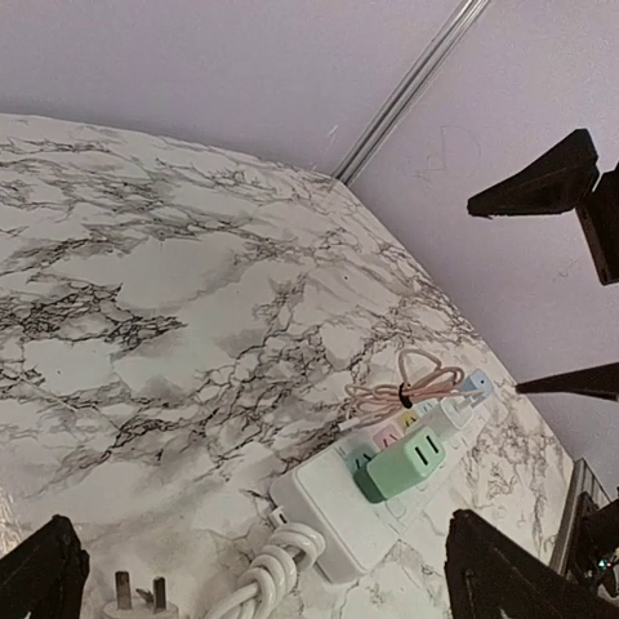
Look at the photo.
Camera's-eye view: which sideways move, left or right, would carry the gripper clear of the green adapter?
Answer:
Left.
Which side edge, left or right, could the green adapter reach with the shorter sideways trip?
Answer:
Right.
